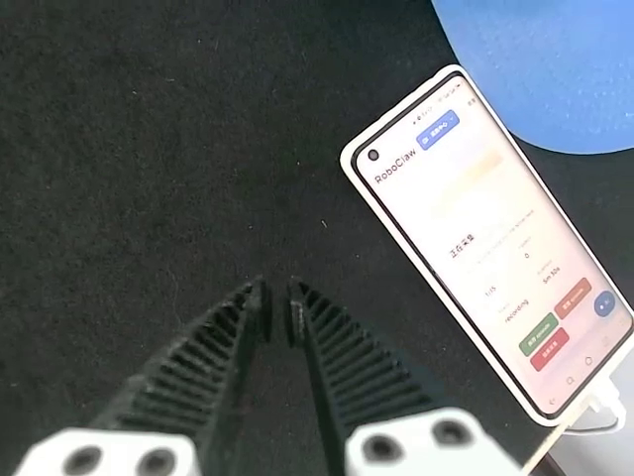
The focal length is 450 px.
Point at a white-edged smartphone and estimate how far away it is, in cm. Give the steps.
Location: (485, 249)
Endpoints: (394, 108), (600, 381)
Span in pixels = sqrt((600 - 394)^2 + (381 - 108)^2) = 342 px
Physical span: about 16.5 cm
Depth = focal length * physical span / span in pixels = 450 * 16.5 / 342 = 21.7 cm
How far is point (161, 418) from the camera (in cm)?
8.5
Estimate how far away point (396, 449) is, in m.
0.078
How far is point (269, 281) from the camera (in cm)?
18.8
